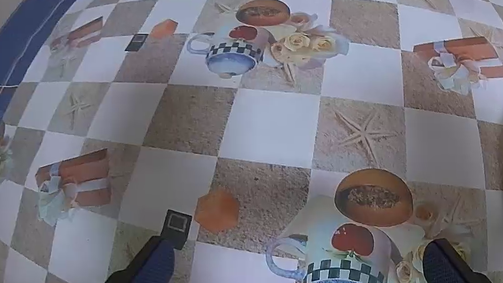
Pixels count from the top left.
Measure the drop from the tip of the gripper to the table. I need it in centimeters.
To bring its tips level with the table, the hand must descend 5.5cm.
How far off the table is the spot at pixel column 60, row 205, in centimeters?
The spot at pixel column 60, row 205 is 0.0cm above the table.
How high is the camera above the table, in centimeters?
The camera is 18.8cm above the table.
